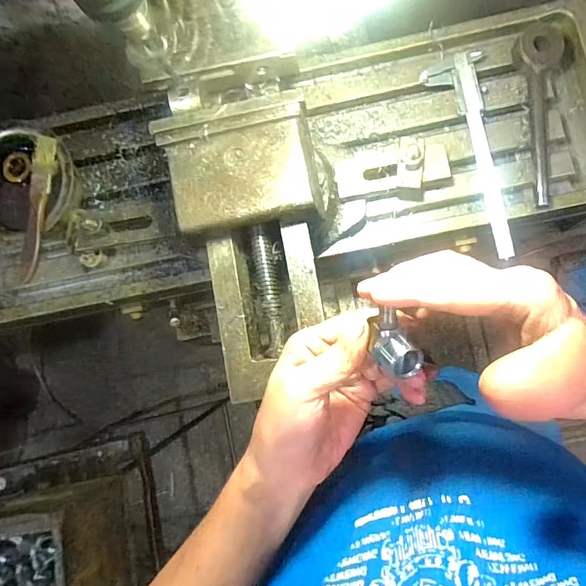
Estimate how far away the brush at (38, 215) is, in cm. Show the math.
Edges: (49, 136), (27, 282)
Physical size across the line of sight ≈ 15.6 cm
Size in pixels = √((49 - 27)² + (282 - 136)²) = 148 px
Focal length ≈ 440 px
Distance from the camera = focal length × physical size / size in pixels = 440 × 15.6 / 148 = 46.4 cm
